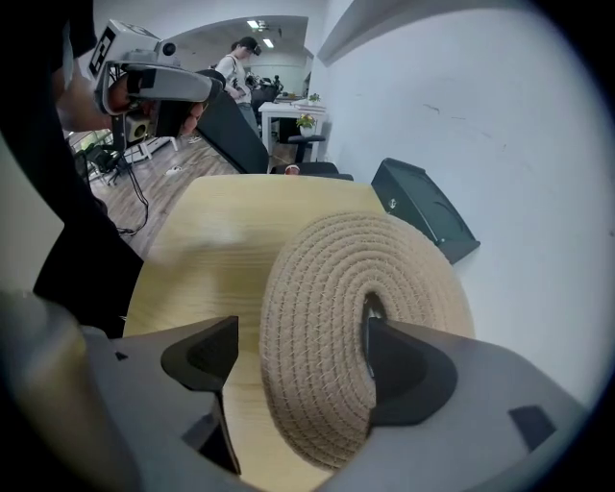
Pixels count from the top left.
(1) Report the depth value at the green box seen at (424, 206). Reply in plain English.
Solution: It's 0.220 m away.
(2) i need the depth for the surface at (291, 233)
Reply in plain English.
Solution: Close to 0.235 m.
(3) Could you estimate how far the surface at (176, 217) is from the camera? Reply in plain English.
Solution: The surface at (176, 217) sits about 0.224 m away.
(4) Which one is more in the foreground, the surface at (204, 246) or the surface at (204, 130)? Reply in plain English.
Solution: The surface at (204, 246) sits closer.
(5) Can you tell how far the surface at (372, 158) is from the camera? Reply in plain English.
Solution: I'd estimate 0.548 m.
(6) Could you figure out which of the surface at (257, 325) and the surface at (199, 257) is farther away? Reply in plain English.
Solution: The surface at (199, 257).
